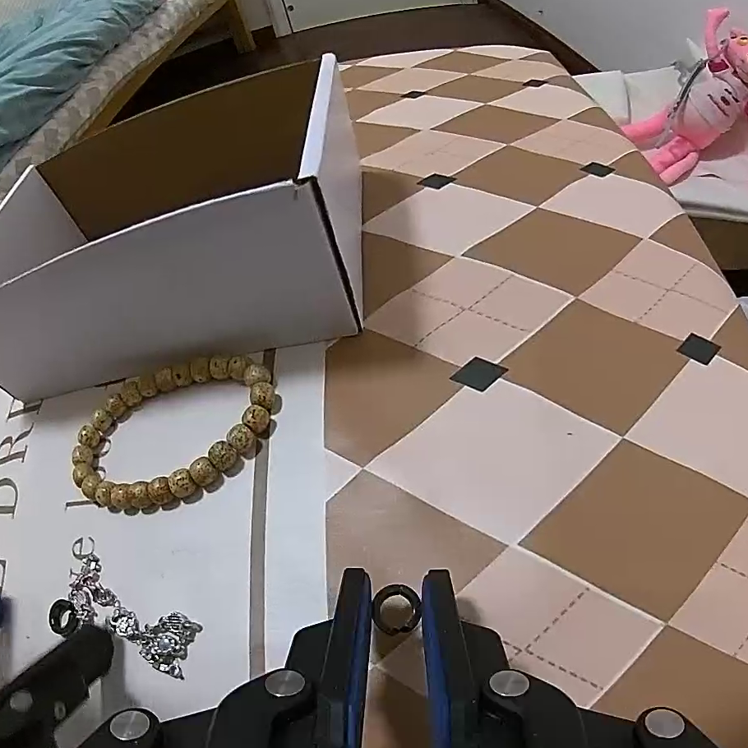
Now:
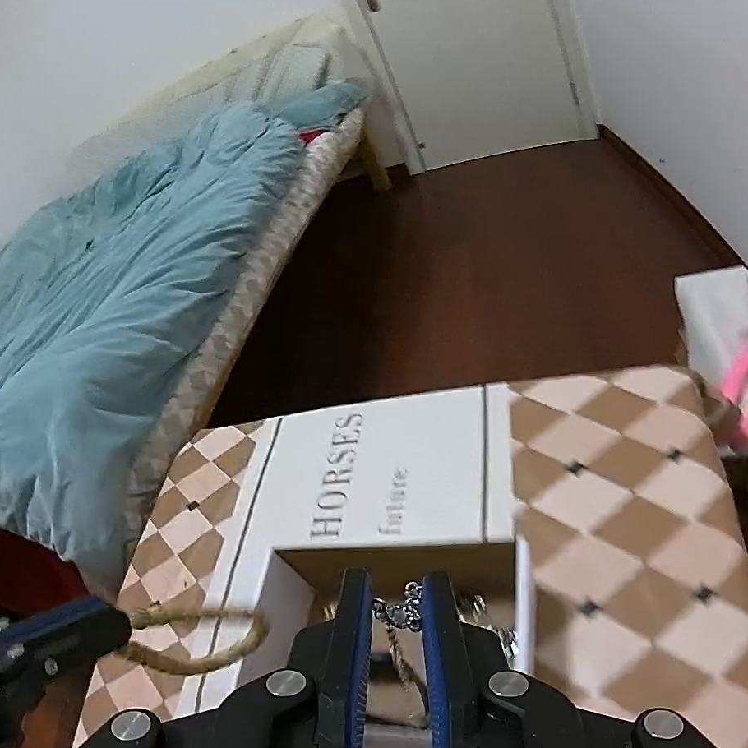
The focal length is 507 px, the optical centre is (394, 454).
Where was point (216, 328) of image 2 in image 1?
[49, 123]
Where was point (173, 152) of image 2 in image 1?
[34, 21]
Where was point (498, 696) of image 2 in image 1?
on the gripper
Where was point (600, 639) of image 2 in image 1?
[457, 206]
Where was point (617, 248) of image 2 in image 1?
hidden
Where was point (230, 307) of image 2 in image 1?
[66, 107]
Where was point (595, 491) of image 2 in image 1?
[438, 106]
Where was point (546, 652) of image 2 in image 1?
[378, 224]
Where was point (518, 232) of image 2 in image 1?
hidden
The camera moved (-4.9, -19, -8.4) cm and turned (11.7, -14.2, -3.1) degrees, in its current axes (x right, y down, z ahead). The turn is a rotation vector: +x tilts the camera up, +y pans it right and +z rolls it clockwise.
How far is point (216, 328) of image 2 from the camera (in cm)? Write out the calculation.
Same point in image 1: (49, 123)
Lens distortion: too large to triangulate
Estimated depth ≈ 78.3 cm
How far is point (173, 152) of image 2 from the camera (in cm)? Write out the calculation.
Same point in image 1: (34, 21)
Lens distortion: too large to triangulate
Estimated depth ≈ 158.3 cm
